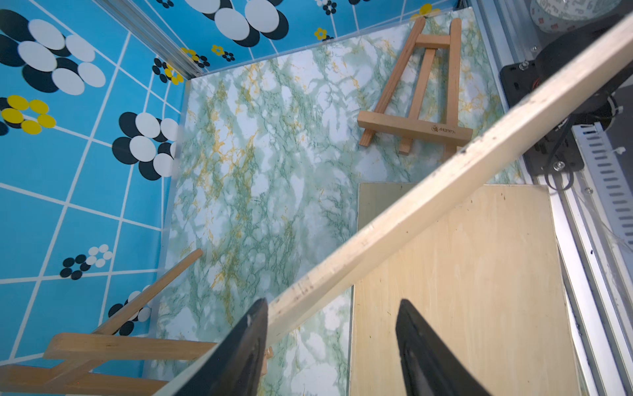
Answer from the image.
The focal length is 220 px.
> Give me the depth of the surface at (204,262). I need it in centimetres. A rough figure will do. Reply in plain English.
The surface at (204,262) has a depth from the camera of 45 centimetres.
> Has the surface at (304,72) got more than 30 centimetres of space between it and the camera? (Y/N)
Y.
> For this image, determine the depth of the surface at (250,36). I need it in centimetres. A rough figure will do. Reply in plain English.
Measured from the camera, the surface at (250,36) is 56 centimetres away.
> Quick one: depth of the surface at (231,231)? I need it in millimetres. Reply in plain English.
In camera coordinates, the surface at (231,231) has a depth of 460 millimetres.
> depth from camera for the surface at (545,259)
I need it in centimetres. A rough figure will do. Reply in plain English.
The estimated depth of the surface at (545,259) from the camera is 33 centimetres.
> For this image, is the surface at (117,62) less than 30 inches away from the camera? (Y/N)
Y.
